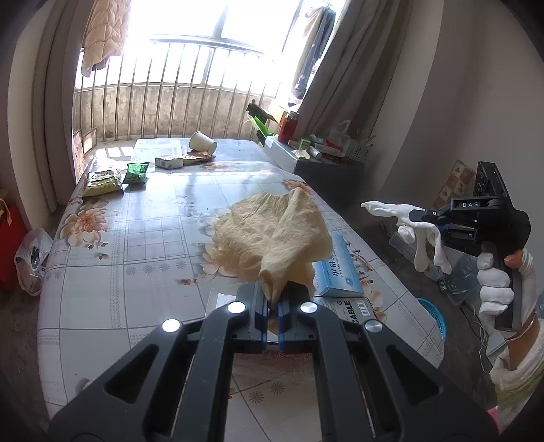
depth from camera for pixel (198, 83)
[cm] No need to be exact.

163 centimetres

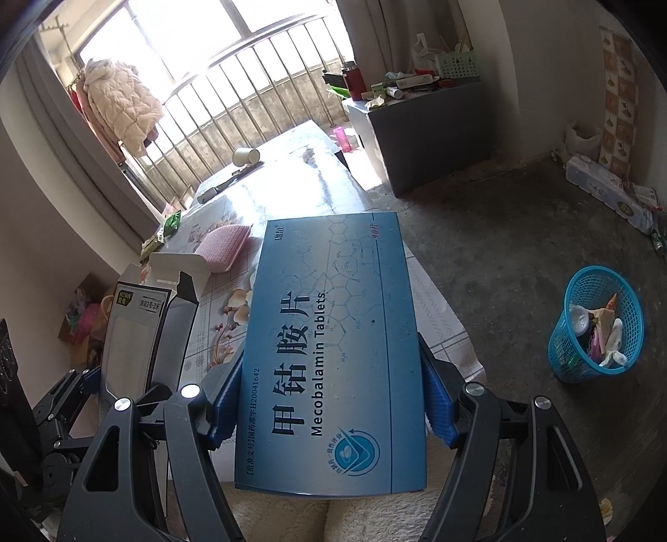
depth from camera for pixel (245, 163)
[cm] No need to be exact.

76 centimetres

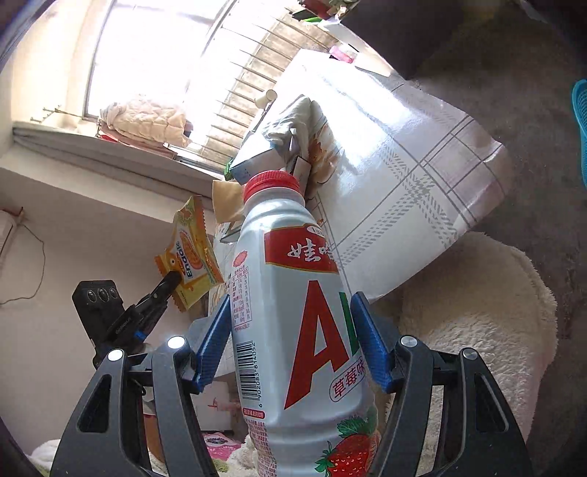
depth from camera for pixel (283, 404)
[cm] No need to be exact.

7 centimetres

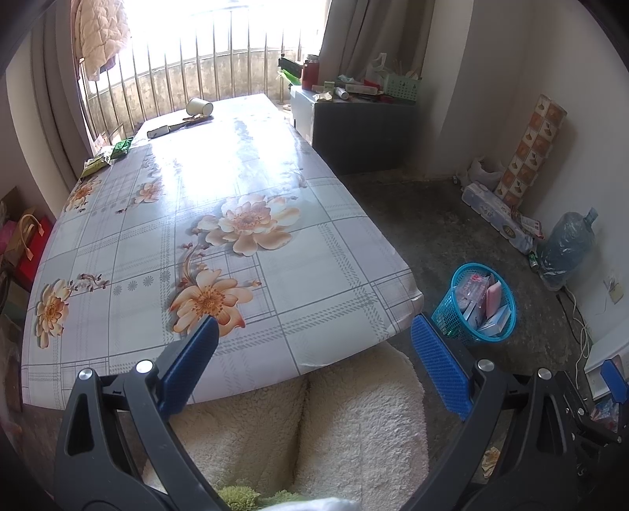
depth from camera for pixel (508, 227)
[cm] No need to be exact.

98 centimetres

